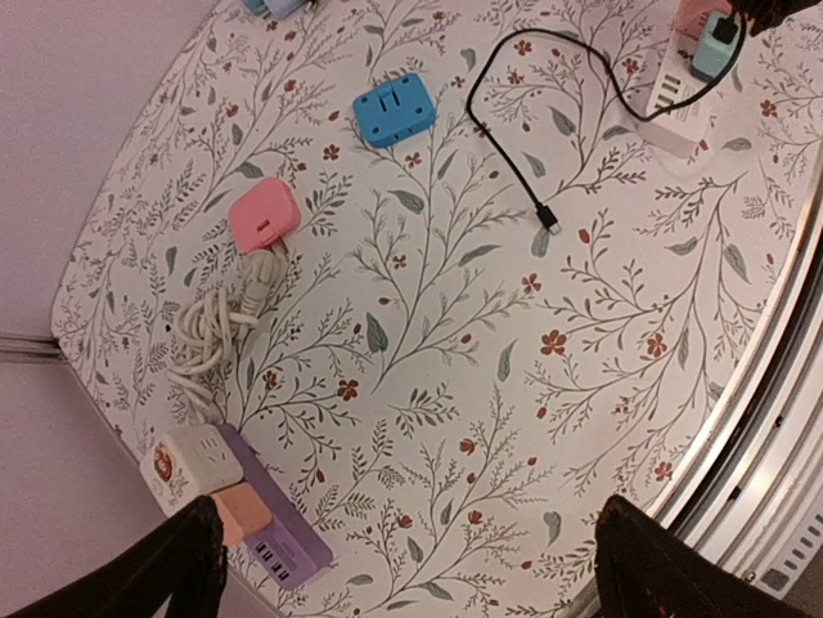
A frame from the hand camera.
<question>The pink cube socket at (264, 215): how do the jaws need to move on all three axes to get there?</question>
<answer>left 12.9 centimetres, up 0.1 centimetres and forward 30.7 centimetres</answer>
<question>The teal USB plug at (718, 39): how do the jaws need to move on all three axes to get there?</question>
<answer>right 21.3 centimetres, up 16.2 centimetres and forward 20.8 centimetres</answer>
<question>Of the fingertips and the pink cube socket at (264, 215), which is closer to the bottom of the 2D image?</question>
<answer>the fingertips</answer>
